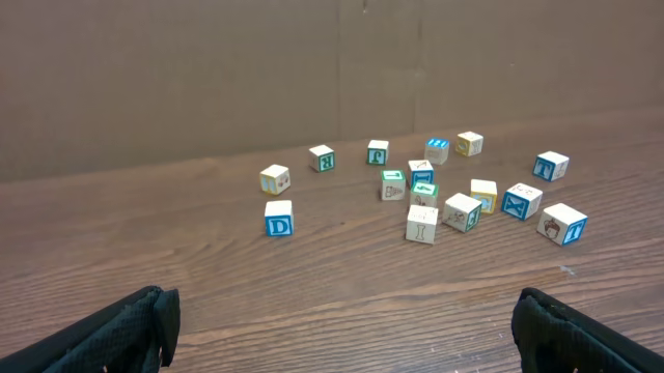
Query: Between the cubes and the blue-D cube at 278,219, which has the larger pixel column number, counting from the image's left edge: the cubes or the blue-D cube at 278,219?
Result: the cubes
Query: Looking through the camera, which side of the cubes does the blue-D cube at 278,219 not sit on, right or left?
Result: right
